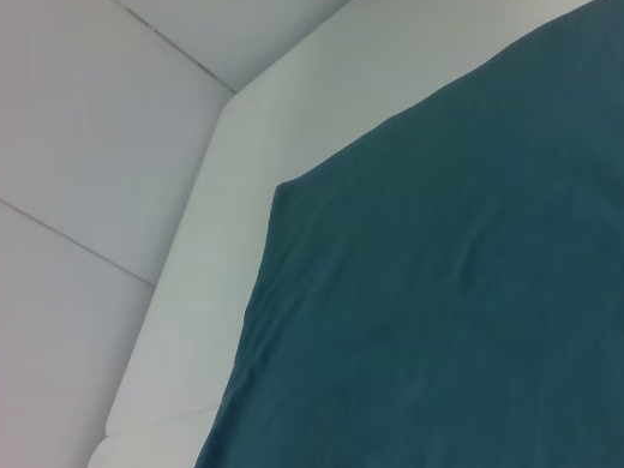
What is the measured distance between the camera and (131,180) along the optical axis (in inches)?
41.64

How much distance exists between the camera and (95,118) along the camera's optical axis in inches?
41.12

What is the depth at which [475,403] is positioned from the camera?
0.455m

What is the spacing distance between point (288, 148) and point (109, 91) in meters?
0.324

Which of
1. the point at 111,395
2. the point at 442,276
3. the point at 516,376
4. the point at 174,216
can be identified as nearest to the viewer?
the point at 516,376

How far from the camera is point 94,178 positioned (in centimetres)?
102.2

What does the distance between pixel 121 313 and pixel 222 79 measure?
1.401 feet

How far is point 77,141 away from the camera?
1.018m

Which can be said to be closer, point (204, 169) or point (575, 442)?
point (575, 442)

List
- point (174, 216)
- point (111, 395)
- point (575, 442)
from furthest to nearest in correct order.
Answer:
point (174, 216), point (111, 395), point (575, 442)

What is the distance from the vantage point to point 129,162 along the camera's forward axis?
106.2 cm

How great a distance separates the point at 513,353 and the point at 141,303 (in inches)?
26.50

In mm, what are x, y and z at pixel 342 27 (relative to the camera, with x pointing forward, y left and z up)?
(992, -41, 280)

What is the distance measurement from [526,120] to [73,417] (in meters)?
0.661

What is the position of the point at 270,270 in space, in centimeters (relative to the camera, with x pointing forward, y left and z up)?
(76.5, 4.4, -3.9)

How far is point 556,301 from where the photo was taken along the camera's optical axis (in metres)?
0.450

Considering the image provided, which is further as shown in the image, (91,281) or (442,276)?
(91,281)

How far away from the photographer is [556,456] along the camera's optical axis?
0.392 metres

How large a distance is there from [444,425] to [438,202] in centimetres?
20.1

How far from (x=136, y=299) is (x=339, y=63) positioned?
1.398 ft

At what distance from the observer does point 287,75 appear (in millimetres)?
1058

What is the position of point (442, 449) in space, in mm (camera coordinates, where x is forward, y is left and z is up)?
(456, -81, -135)

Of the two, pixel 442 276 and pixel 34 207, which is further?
pixel 34 207
